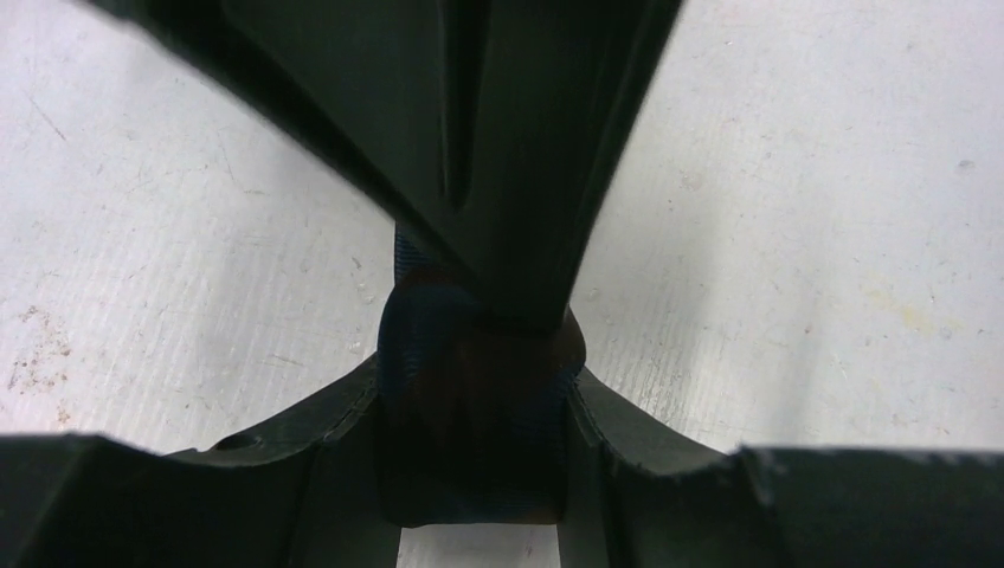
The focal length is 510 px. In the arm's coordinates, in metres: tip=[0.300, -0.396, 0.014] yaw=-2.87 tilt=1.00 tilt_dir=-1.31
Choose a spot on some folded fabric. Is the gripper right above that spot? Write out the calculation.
Folded fabric: at (474, 379)
Going straight down, the gripper lands at: (481, 348)
Error right in the image ≈ 0.000 m
Error up in the image ≈ -0.006 m
Image right, in the arm's axes = (cos(yaw), sin(yaw)) = (cos(-2.87), sin(-2.87)) = (-0.963, -0.268)
Image up, in the arm's axes = (-sin(yaw), cos(yaw)) = (0.268, -0.963)
Move = error right × image right + error up × image up = 0.000 × (-0.963, -0.268) + (-0.006) × (0.268, -0.963) = (-0.002, 0.006) m
New position = tip + move = (0.300, -0.396) + (-0.002, 0.006) = (0.298, -0.390) m
Length of the move = √((-0.002)² + 0.006²) = 0.006 m
Lined up (within 0.02 m)? 0.006 < 0.02, so yes
